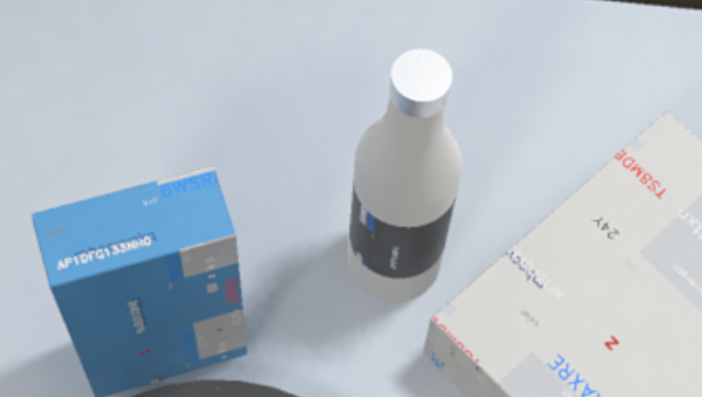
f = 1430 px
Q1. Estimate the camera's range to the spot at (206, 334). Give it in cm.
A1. 83.6

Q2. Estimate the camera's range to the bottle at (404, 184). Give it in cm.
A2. 76.9

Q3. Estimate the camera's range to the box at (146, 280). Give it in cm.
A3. 74.2

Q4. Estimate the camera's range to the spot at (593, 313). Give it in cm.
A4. 84.2

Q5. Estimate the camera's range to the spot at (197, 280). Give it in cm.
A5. 76.3

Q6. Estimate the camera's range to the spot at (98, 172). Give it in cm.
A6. 93.9

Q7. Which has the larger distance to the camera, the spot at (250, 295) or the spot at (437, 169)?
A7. spot at (250, 295)

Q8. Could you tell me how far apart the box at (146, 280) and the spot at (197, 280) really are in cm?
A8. 3.1

